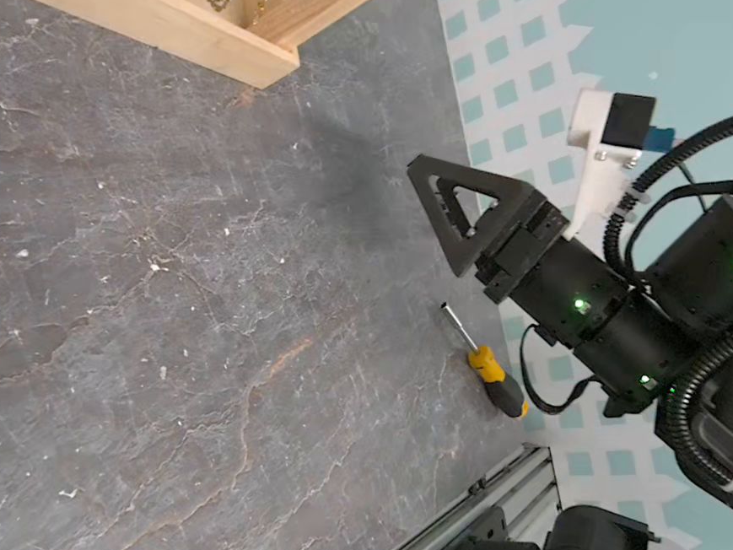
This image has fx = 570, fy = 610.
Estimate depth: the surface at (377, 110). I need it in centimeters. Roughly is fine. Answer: The z-distance from the camera to the surface at (377, 110) is 58 cm.
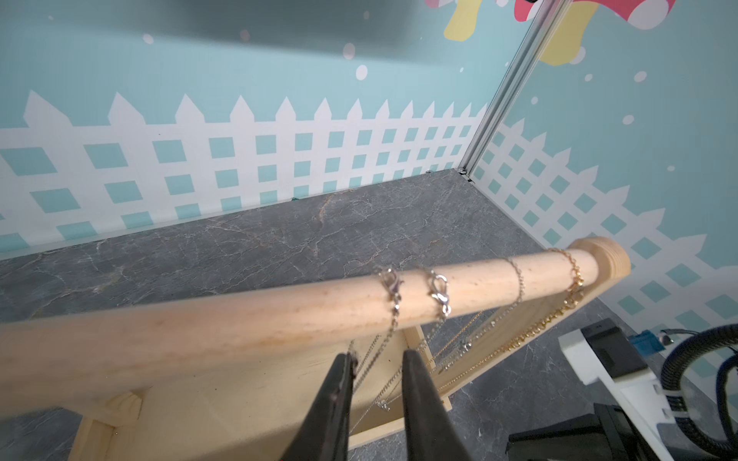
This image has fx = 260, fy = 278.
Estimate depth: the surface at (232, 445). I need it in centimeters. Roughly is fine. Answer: The z-distance from the camera to the surface at (232, 445) is 23 cm.
